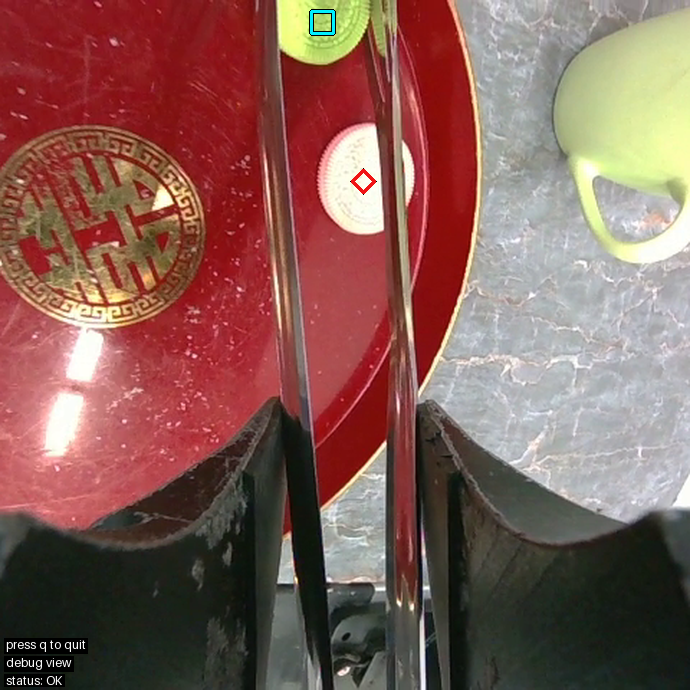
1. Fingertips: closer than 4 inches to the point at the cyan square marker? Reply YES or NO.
NO
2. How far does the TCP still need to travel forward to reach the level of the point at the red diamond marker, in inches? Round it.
5 inches
